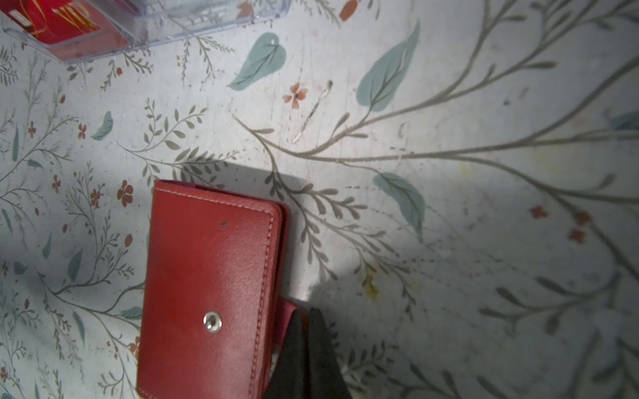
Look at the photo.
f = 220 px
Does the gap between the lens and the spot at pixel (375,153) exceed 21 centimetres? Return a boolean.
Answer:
False
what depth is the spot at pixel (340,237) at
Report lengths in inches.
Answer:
Roughly 4 inches from the viewpoint.
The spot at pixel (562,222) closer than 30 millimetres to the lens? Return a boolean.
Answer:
False
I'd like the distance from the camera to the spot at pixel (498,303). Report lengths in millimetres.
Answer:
Estimated at 74 millimetres.
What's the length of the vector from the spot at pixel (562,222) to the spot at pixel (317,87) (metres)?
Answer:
They're about 0.09 metres apart.
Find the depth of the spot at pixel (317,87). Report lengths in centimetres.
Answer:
Its depth is about 10 centimetres.
